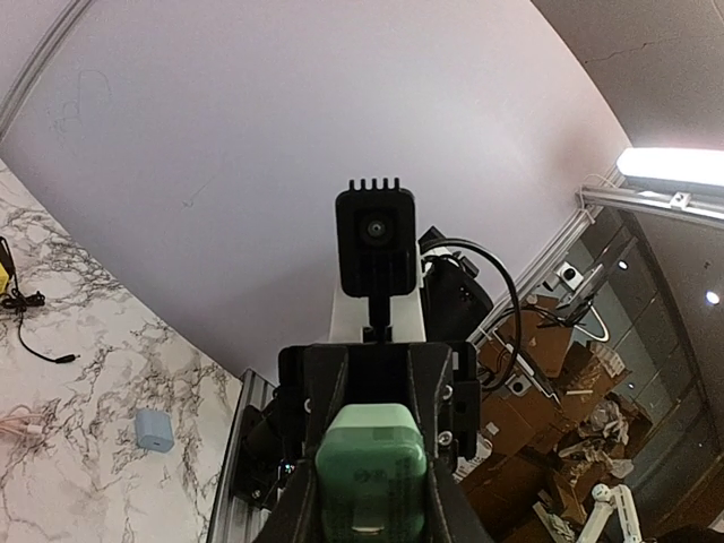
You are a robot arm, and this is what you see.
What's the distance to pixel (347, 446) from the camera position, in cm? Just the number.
8.3

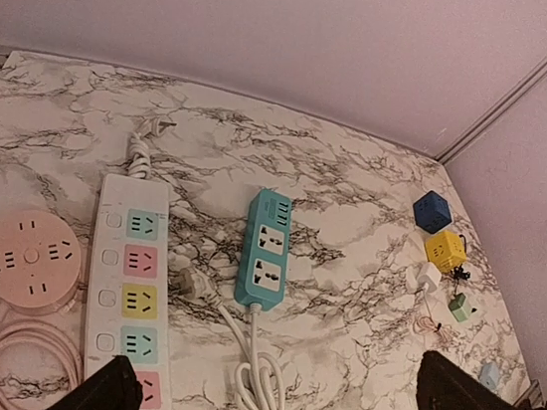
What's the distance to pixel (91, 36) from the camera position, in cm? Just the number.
44.9

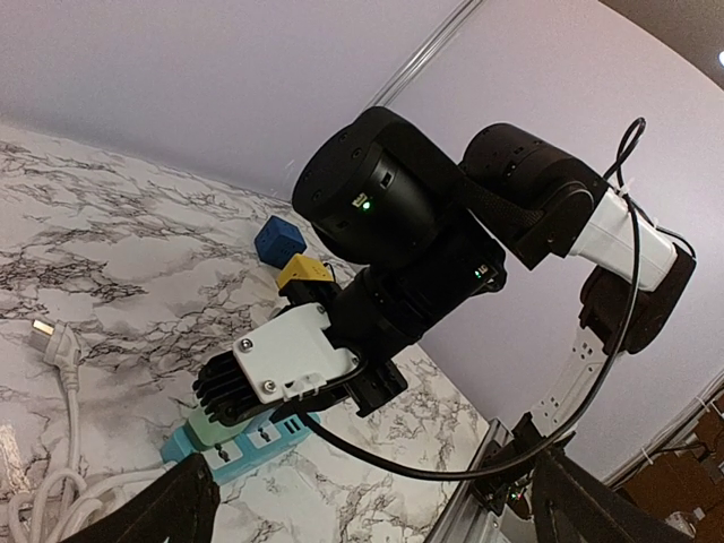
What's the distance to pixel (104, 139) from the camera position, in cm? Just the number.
50.4

